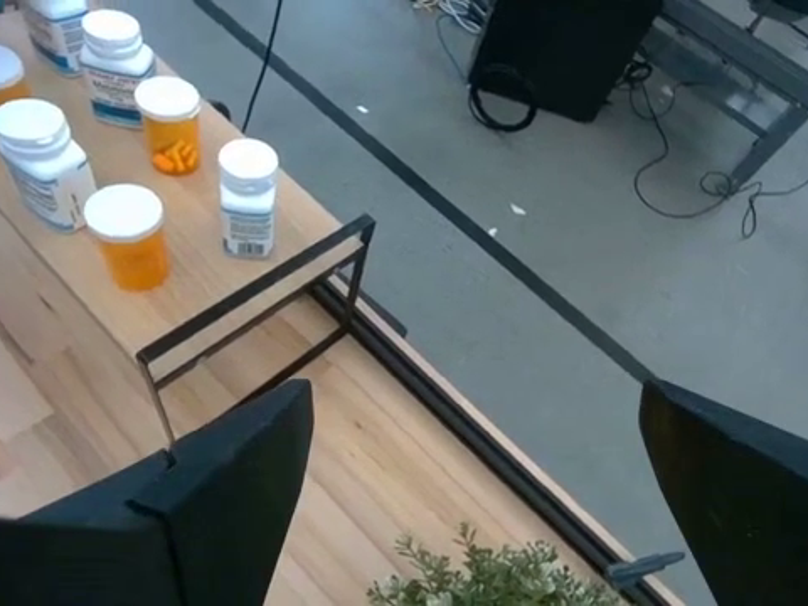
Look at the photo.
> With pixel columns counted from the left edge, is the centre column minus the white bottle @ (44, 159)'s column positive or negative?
Positive.
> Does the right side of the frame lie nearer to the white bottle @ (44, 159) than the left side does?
No.
